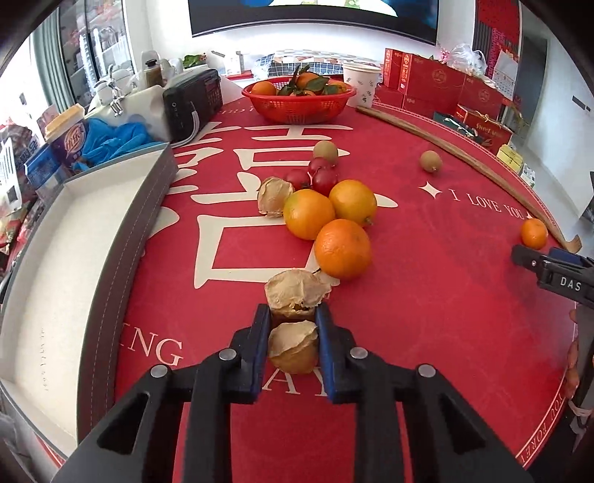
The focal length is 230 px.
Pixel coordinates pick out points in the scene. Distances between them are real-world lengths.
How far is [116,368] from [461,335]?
0.230 meters

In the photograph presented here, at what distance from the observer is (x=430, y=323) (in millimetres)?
121

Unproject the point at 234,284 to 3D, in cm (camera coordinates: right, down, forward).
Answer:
(-3.7, 2.0, 14.3)

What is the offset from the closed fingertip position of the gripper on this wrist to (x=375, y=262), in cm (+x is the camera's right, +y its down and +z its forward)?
(5.8, -2.9, 1.9)

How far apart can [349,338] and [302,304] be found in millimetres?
31

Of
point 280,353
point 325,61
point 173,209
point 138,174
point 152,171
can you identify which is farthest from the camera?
point 325,61

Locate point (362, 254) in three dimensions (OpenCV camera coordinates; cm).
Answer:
(4.0, 0.0, 12.3)

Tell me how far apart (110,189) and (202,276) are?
0.209m

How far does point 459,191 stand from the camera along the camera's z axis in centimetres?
20.0

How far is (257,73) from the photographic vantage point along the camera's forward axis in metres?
1.164

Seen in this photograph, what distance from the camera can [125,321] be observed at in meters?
0.125

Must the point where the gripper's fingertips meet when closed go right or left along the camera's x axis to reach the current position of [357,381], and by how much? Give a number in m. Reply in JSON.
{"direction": "right", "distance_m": 0.022}

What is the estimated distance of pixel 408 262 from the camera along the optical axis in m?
0.148

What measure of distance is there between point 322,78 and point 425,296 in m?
0.292

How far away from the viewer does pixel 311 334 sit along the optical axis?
97 millimetres

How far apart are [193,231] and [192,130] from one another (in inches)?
7.53

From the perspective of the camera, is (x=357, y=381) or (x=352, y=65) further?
(x=352, y=65)

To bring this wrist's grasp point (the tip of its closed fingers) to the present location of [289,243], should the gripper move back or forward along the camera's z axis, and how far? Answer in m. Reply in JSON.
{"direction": "forward", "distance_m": 0.030}

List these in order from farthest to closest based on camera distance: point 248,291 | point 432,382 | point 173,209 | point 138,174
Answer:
point 138,174 → point 173,209 → point 248,291 → point 432,382

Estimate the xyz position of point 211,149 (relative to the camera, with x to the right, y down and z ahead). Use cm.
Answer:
(-10.1, -13.3, 25.5)

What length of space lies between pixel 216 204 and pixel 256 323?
0.128 m

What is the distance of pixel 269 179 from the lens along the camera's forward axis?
167mm

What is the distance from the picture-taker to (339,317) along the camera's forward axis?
12.8 cm

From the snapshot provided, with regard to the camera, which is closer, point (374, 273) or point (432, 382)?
point (432, 382)

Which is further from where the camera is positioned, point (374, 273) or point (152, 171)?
point (152, 171)

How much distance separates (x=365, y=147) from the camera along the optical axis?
24.5 cm

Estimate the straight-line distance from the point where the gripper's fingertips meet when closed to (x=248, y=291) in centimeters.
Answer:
3.0
